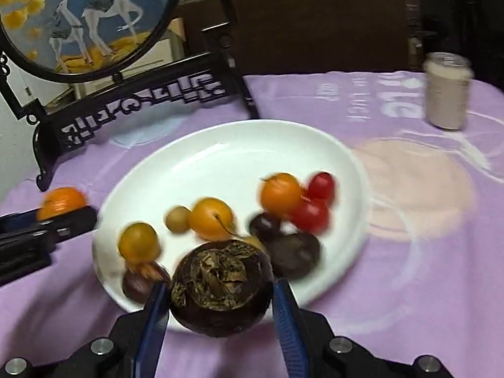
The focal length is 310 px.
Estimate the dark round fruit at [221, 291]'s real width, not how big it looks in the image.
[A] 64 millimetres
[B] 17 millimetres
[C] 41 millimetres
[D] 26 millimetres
C
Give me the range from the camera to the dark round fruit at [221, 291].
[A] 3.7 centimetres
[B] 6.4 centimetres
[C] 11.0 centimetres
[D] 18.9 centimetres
C
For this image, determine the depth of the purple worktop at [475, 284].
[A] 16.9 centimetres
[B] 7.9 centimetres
A
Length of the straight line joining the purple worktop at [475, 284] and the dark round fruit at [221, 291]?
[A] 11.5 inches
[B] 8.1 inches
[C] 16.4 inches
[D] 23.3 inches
B
